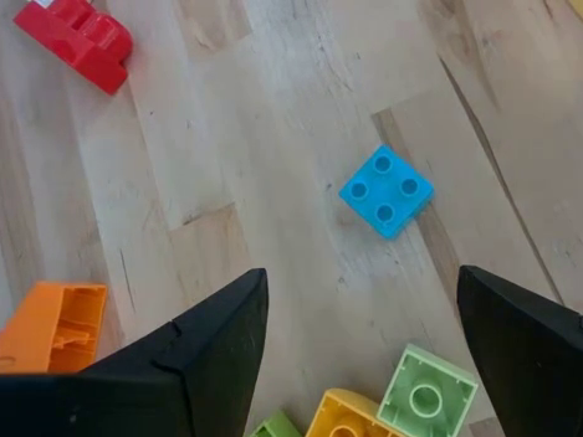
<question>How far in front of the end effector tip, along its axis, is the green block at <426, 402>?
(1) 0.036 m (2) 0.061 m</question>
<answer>(1)</answer>
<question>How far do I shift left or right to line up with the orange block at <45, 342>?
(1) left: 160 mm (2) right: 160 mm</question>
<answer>(1)</answer>
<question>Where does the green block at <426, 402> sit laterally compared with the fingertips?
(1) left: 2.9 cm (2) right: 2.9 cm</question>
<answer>(2)</answer>
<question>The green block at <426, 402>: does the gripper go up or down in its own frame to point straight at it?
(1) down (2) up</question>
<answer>(1)</answer>
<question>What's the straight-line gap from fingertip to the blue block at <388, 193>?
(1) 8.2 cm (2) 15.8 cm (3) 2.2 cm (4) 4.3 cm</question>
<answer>(1)</answer>
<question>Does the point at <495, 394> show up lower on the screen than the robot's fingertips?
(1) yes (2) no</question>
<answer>(1)</answer>
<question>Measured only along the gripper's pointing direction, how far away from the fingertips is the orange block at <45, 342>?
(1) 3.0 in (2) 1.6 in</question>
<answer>(1)</answer>
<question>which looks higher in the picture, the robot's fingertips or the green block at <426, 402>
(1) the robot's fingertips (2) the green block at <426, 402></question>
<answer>(1)</answer>
